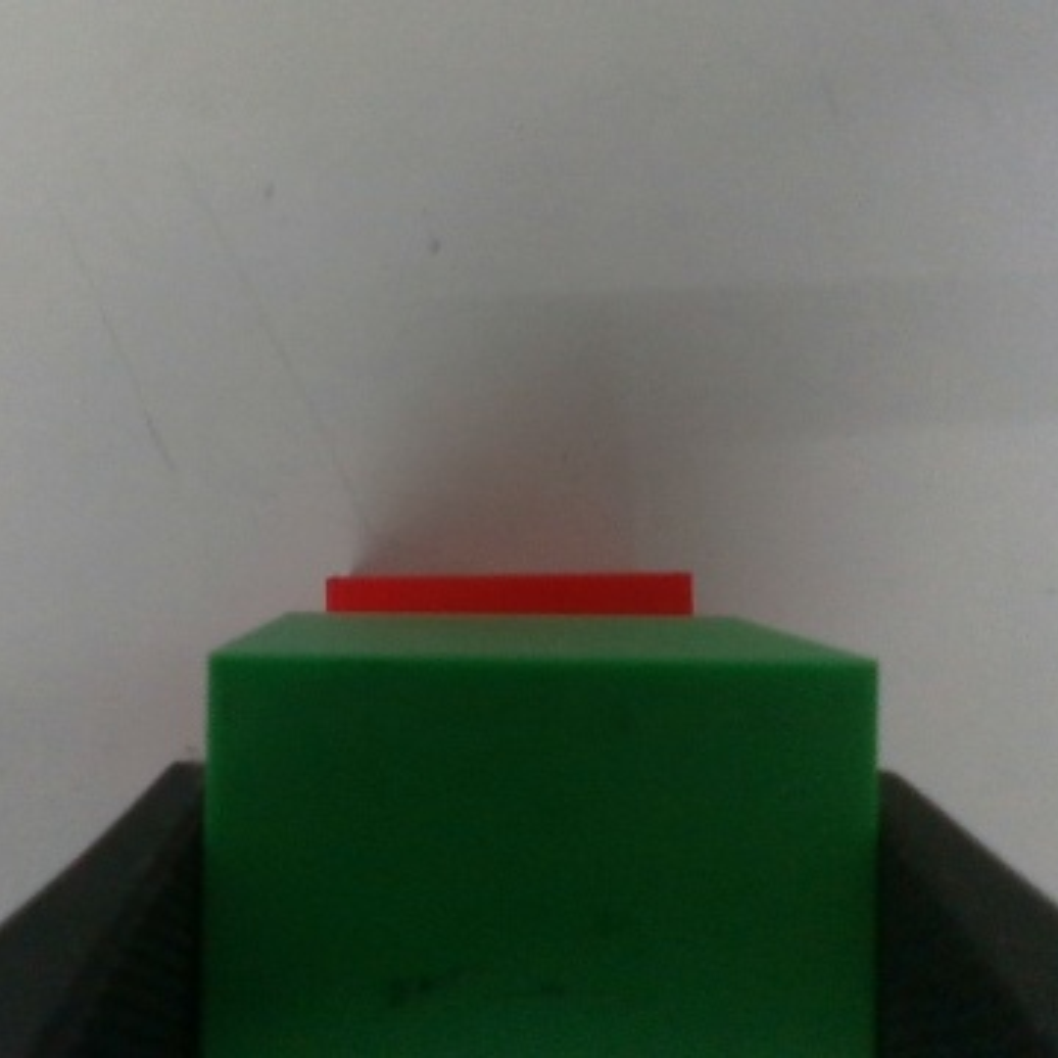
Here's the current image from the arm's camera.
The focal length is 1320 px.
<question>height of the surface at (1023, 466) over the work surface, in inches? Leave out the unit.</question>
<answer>0.0</answer>
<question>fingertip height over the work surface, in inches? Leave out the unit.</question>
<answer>3.8</answer>
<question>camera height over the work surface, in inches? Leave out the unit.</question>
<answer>8.5</answer>
